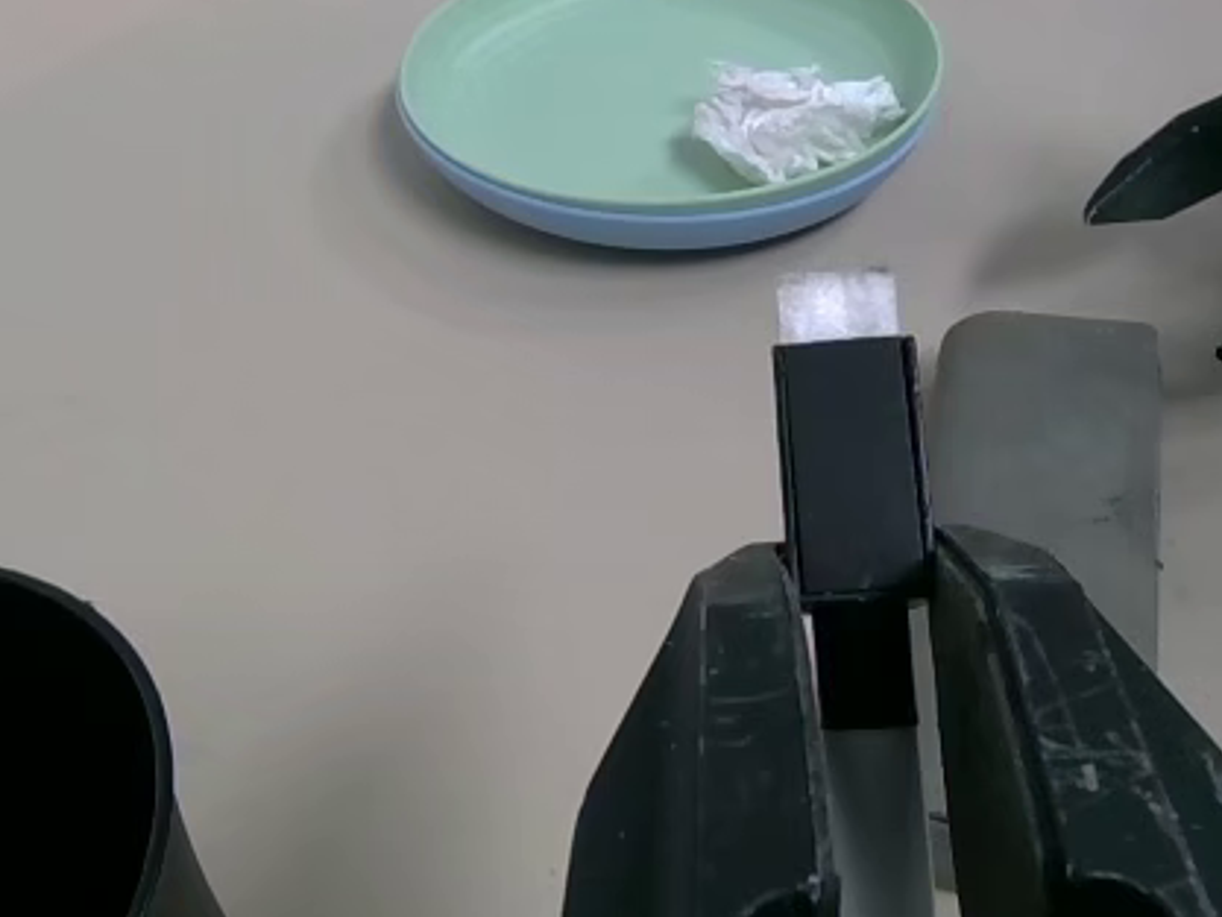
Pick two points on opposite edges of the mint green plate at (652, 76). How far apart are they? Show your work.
True span ≈ 18.6 cm
Opposite edges: (400, 76), (939, 76)
Apparent span = 939 − 400 = 539 px
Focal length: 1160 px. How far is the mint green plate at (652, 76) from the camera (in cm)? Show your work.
Distance = focal length × true span ÷ apparent span = 1160 × 18.6 ÷ 539 = 40.0 cm
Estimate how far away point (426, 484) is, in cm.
30.0
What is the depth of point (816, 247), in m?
0.367
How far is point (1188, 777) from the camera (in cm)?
6.5
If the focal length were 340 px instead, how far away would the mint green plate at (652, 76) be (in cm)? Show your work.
Distance = focal length × true span ÷ apparent span = 340 × 18.6 ÷ 539 = 11.7 cm
